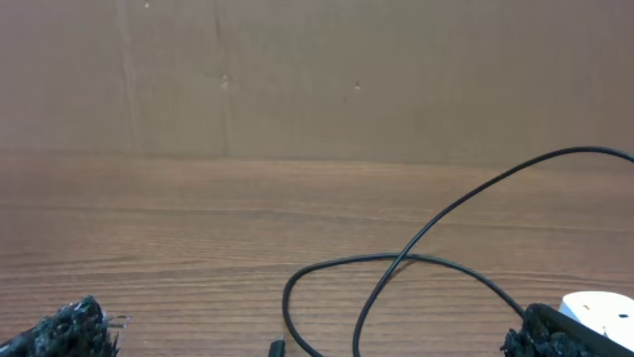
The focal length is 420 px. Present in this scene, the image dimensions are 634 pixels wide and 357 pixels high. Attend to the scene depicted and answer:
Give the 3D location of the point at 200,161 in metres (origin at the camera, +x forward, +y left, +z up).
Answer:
(0.636, 0.176, 0.026)

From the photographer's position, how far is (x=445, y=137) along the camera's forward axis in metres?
0.617

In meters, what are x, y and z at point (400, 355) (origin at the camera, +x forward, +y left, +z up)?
(0.318, -0.063, -0.134)

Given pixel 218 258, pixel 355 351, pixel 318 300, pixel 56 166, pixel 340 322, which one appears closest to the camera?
pixel 355 351

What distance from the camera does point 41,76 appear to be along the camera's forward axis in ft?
2.021

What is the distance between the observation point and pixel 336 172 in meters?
0.604

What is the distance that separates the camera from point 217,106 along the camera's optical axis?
0.619 meters

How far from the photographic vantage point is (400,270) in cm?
40.7

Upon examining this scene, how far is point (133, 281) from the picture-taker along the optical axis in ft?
1.278

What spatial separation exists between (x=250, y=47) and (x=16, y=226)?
36.0 centimetres

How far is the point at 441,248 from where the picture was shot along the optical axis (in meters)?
0.440

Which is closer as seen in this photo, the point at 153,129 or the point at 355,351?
the point at 355,351

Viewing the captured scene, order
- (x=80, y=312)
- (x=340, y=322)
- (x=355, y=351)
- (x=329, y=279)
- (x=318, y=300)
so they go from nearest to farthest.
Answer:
(x=80, y=312) < (x=355, y=351) < (x=340, y=322) < (x=318, y=300) < (x=329, y=279)

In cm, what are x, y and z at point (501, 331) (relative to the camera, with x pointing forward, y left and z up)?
(33.8, -15.0, -12.4)

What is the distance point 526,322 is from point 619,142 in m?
0.652

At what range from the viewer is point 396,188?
55.5 cm

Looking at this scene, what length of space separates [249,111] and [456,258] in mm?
360

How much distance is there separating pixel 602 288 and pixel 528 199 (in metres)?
0.166

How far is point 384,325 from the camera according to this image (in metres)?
0.344

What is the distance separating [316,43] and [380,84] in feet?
0.351

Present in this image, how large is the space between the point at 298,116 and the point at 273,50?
10.0 centimetres

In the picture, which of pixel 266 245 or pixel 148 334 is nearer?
pixel 148 334

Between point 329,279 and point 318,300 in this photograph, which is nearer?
point 318,300
